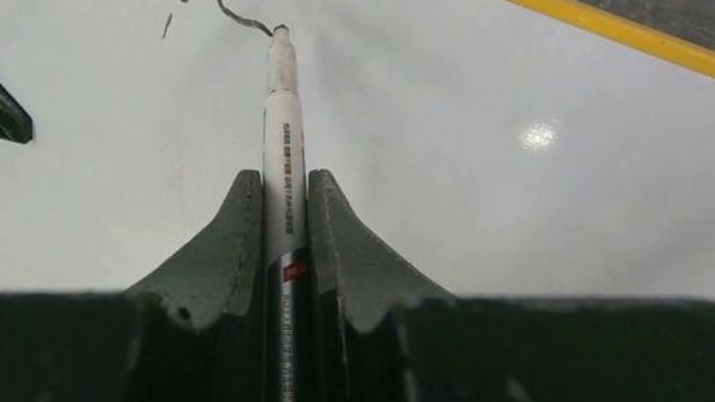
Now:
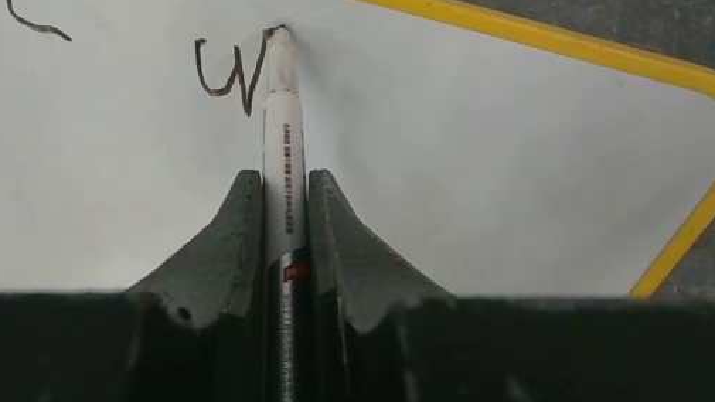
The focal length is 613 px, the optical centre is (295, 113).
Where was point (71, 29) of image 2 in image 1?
[275, 25]
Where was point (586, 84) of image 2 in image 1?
out of view
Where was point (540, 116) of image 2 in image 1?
out of view
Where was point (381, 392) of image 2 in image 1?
on the gripper
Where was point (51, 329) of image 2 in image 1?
on the gripper
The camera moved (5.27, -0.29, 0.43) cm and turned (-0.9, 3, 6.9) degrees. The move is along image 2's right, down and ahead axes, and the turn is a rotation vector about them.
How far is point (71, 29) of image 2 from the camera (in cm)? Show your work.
Same point in image 1: (275, 25)
Lens distortion: small
With the camera's turn undone = (275, 25) rotated by (0.9, -3, -6.9) degrees = (232, 20)
Parallax in x = 232 − 71 = 161 px
Pixels from centre = 232 − 295 = -63 px
Depth = (focal length × move right − pixels from centre × move ahead) ÷ parallax = (613 × 5.27 − (-63) × 0.43) ÷ 161 = (3230.51 − (-27.09)) ÷ 161 = 3257.6 ÷ 161 = 20.2 cm
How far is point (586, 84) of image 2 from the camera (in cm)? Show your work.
Same point in image 1: out of view, so can't triangulate
Estimated depth ≈ 17.3 cm
